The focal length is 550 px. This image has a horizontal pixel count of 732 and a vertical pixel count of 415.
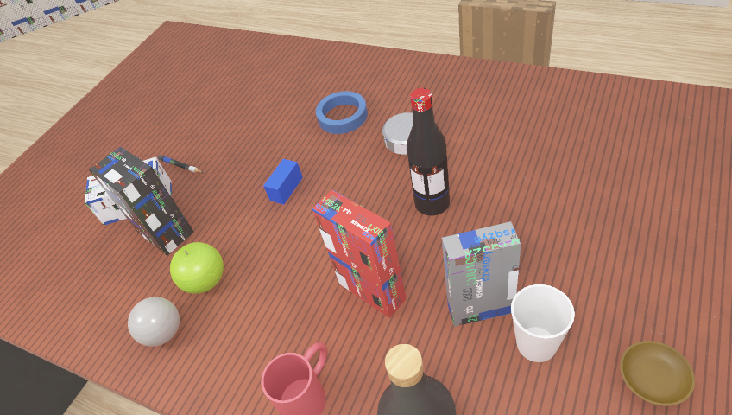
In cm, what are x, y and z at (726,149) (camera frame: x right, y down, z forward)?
(59.7, -9.6, 90.9)

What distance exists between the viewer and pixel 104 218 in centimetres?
101.5

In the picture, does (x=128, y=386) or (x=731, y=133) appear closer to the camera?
(x=128, y=386)

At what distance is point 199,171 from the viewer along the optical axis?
107.1 cm

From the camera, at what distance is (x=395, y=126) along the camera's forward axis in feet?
3.352

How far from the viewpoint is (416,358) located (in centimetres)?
44.3

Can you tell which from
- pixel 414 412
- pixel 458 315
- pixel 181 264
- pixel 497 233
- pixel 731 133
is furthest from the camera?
pixel 731 133

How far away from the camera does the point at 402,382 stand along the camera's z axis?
1.442 ft

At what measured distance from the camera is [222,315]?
859 millimetres

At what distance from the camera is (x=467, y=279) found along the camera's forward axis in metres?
0.695

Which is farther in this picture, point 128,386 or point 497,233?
point 128,386

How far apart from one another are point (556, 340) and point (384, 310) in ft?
0.803

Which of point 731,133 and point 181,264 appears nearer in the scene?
point 181,264

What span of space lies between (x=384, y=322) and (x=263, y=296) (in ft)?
0.661

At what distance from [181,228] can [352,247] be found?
386 mm

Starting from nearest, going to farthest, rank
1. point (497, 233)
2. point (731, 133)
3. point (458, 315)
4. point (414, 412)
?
point (414, 412), point (497, 233), point (458, 315), point (731, 133)

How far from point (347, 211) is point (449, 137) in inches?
15.55

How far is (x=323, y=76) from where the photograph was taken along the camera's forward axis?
1218mm

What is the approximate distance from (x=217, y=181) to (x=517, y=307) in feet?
2.031

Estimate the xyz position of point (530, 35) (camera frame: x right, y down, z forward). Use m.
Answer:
(0.606, -0.631, 2.023)

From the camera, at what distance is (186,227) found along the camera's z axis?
0.963 m

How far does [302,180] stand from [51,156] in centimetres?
59.1

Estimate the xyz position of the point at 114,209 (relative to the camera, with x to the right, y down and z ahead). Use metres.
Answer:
(-0.461, 0.004, 1.006)
